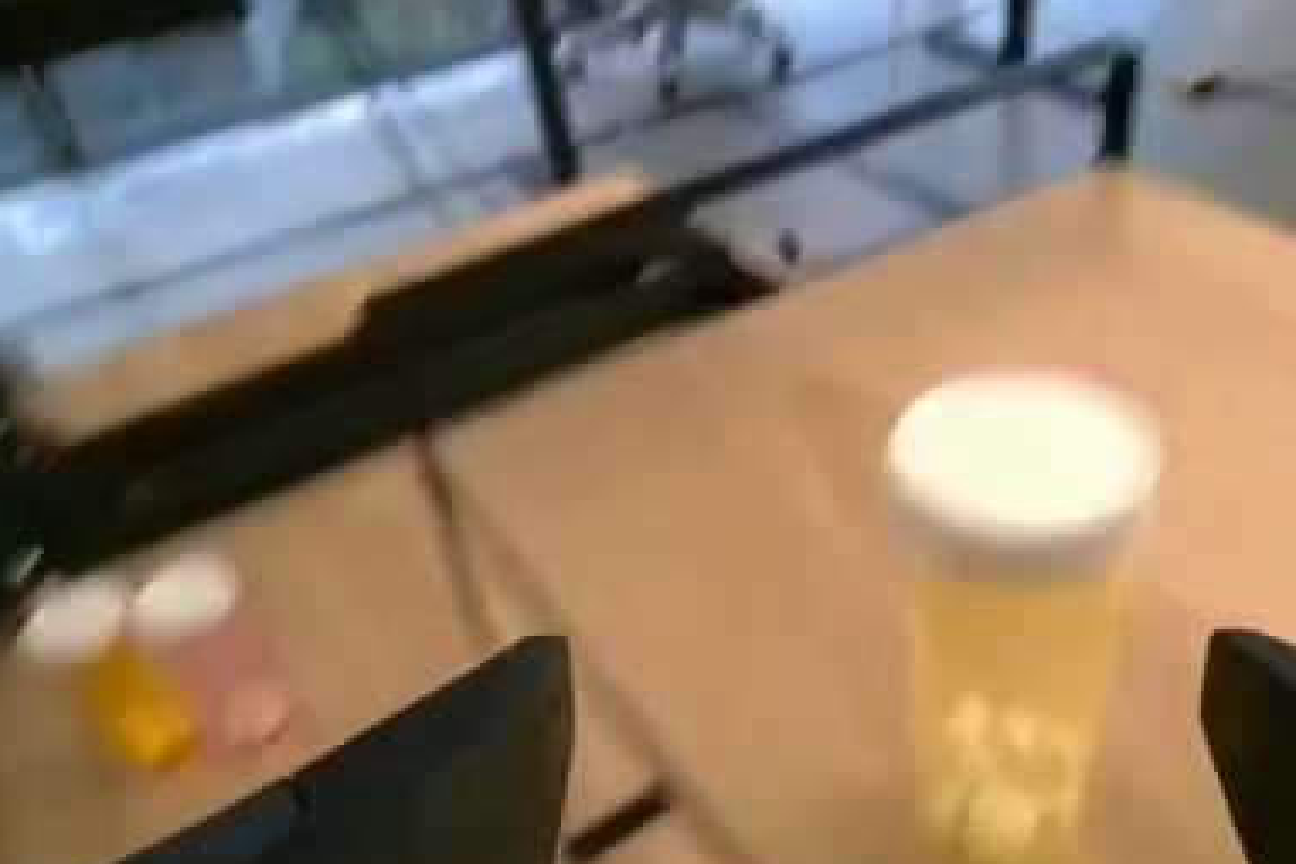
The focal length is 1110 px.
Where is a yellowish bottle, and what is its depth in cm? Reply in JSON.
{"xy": [79, 641], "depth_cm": 31.3}
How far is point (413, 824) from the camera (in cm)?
7.0
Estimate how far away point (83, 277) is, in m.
2.48
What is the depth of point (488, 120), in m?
3.03
